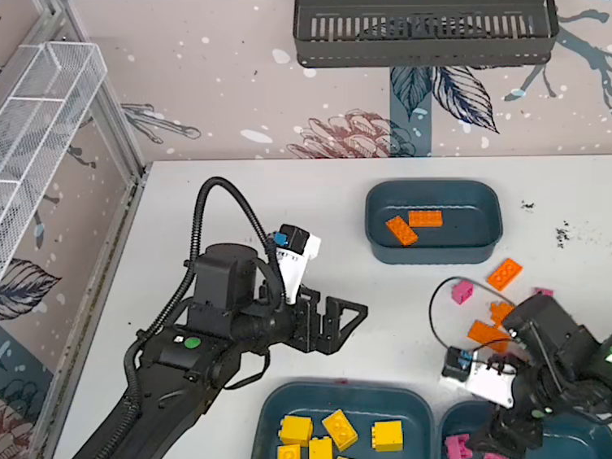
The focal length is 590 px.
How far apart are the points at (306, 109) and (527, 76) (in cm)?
44.4
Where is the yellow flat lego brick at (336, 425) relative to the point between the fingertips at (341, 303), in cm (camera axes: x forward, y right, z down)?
7.1, -1.3, 19.2
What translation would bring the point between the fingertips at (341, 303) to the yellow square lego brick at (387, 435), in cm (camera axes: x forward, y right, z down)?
4.5, 6.2, 19.8
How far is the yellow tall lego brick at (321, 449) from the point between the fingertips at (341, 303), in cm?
22.0
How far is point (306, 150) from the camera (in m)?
1.280
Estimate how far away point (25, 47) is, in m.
0.916
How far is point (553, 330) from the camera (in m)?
0.638
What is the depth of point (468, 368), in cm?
69.7
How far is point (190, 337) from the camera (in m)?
0.598
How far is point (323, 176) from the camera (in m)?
1.262
